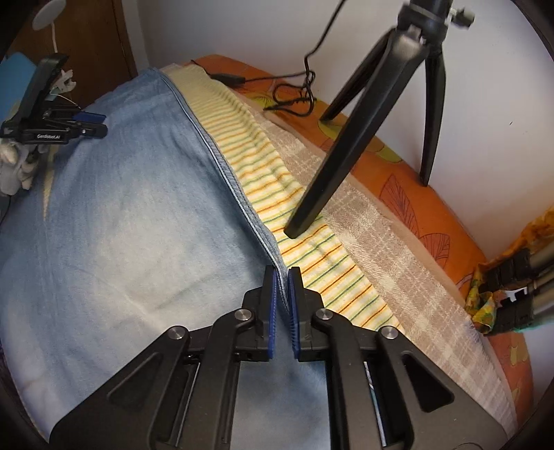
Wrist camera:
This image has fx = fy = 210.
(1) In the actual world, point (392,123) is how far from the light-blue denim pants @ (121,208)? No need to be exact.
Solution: 27 cm.
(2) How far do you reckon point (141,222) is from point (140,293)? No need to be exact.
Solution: 5 cm.
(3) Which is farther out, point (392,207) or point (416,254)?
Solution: Point (392,207).
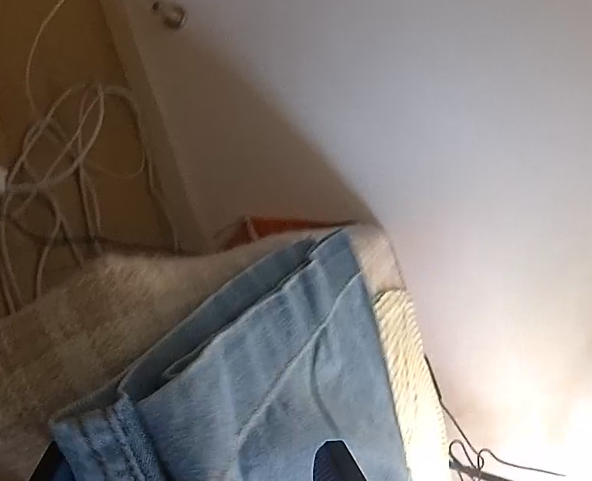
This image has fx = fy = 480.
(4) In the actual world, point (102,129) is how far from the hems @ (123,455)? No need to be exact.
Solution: 68 cm.
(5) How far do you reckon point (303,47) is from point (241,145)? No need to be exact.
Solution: 20 cm.
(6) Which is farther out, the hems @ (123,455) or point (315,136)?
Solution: Point (315,136).
